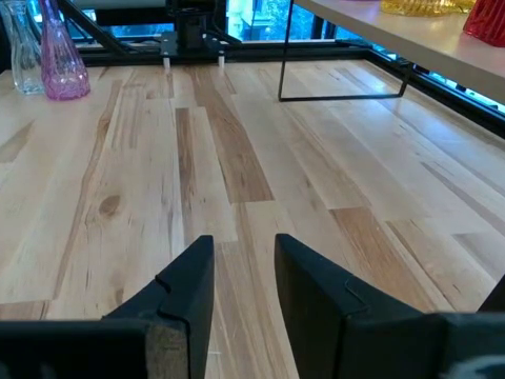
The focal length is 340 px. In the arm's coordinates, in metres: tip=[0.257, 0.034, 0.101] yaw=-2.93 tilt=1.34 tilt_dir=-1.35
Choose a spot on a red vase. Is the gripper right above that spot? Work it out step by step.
Red vase: pixel (504, 22)
Where the gripper would land: below the image
Offset right in the image ≈ 0.171 m
Offset up in the image ≈ 0.154 m
Image right, in the arm's axes = (cos(yaw), sin(yaw)) = (cos(-2.93), sin(-2.93)) = (-0.978, -0.210)
Image up, in the arm's axes = (-sin(yaw), cos(yaw)) = (0.210, -0.978)
Move = offset right * image right + offset up * image up = 0.171 * (-0.978, -0.210) + 0.154 * (0.210, -0.978) = (-0.135, -0.187) m
Goal = tip + move = (0.257, 0.034) + (-0.135, -0.187) = (0.122, -0.153) m
Length of the move = sqrt((-0.135)^2 + (-0.187)^2) = 0.231 m
Lined up (within 0.02 m)? 0.231 >= 0.02, so no
